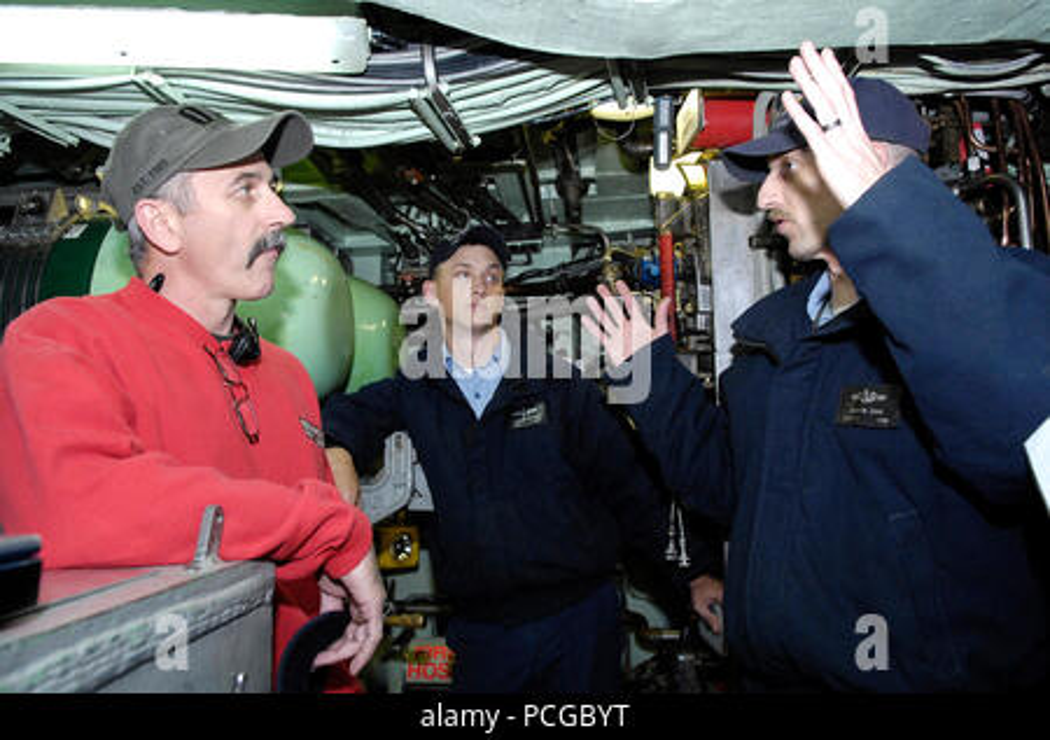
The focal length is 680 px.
Looking at the navy blue ball cap at (873,117) and the green compressed gas cylinder at (285,309), the one further back is the green compressed gas cylinder.
Along its longest axis, the gray baseball cap at (192,148) measures 26 centimetres.
